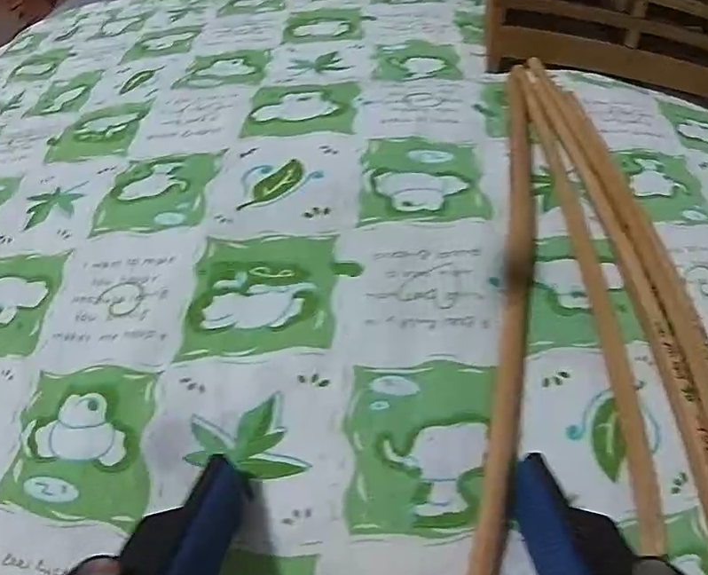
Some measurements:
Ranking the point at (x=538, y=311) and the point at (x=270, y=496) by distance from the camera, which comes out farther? The point at (x=538, y=311)
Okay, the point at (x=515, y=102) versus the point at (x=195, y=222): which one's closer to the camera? The point at (x=195, y=222)
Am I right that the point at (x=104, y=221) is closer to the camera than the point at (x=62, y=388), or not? No
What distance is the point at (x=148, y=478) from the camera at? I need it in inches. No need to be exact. 5 in
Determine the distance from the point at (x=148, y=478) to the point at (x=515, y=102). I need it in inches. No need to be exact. 8 in
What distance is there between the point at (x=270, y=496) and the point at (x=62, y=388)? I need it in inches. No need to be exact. 3 in
